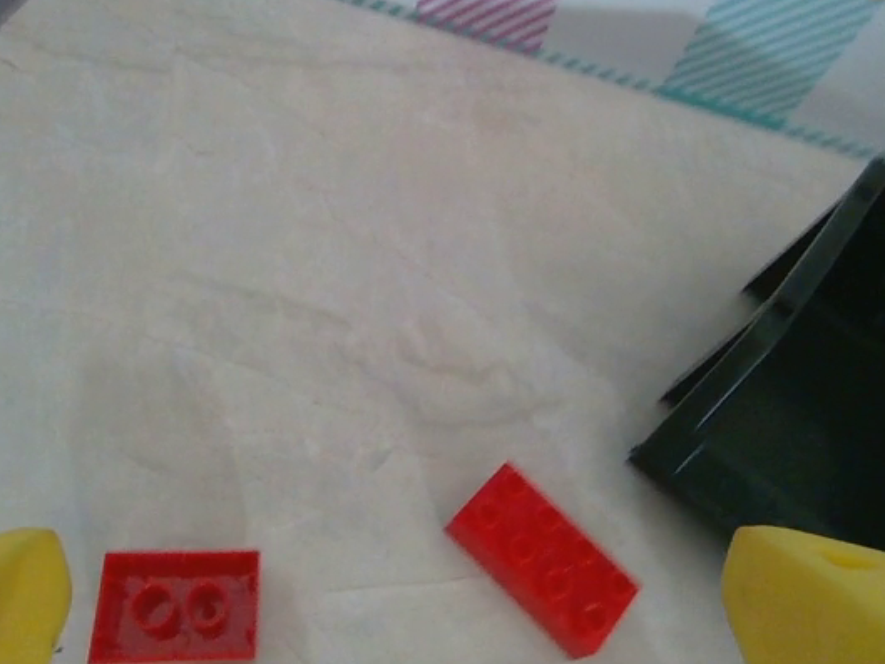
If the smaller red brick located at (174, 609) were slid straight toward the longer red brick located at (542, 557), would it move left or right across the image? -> Right.
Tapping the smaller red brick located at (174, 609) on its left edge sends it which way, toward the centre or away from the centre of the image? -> Toward the centre.
